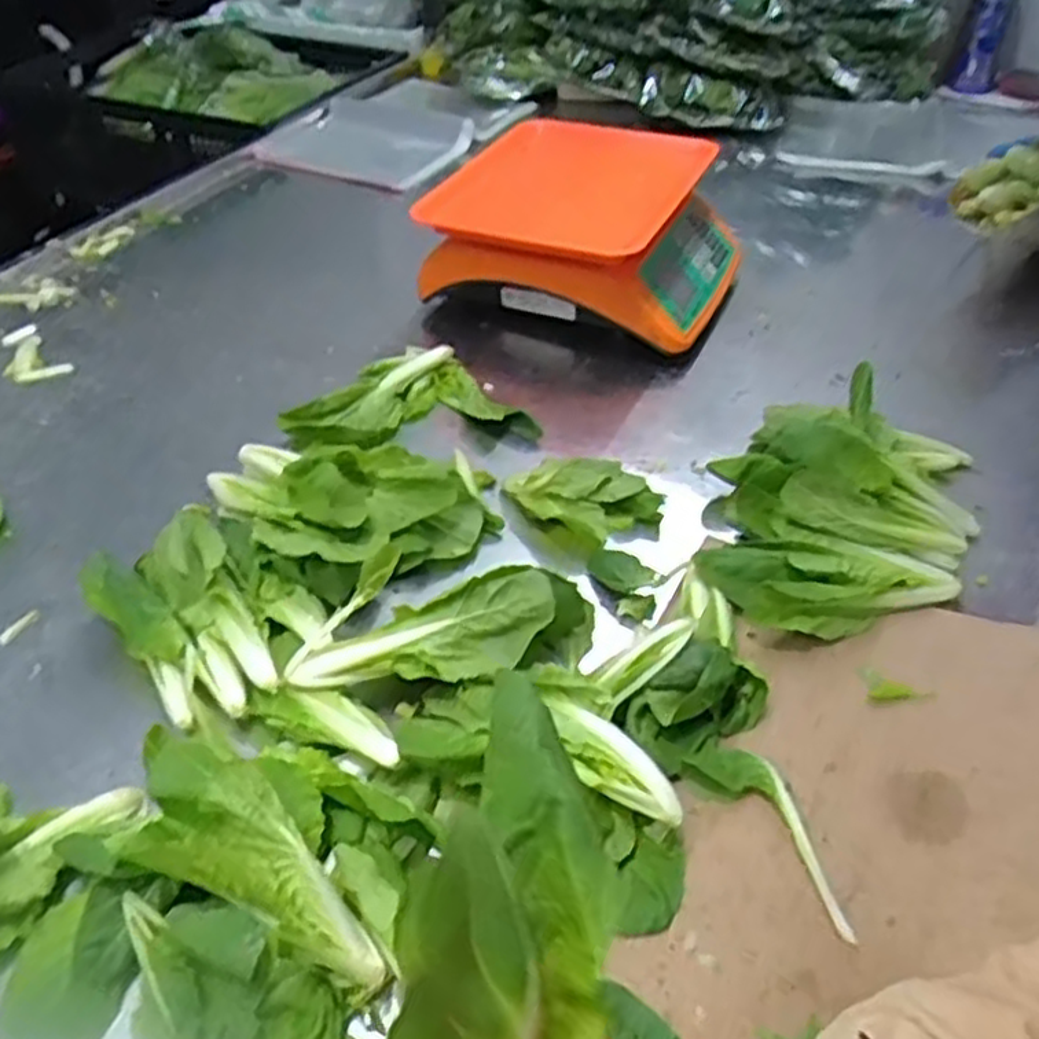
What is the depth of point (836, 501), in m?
0.64
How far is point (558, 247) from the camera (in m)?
0.88
